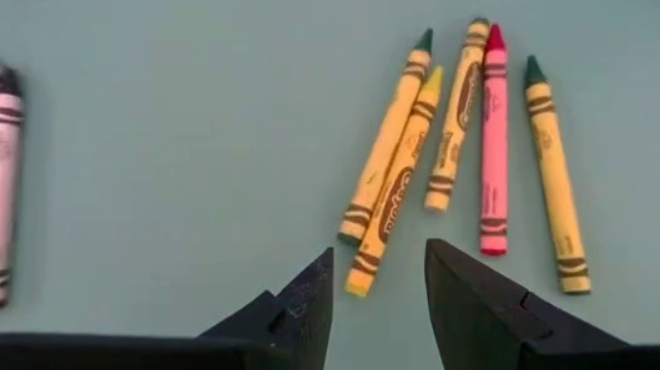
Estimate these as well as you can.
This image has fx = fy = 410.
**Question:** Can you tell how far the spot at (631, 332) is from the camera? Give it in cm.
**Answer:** 14.0 cm

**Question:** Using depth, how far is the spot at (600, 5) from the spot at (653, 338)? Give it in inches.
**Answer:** 5.3 in

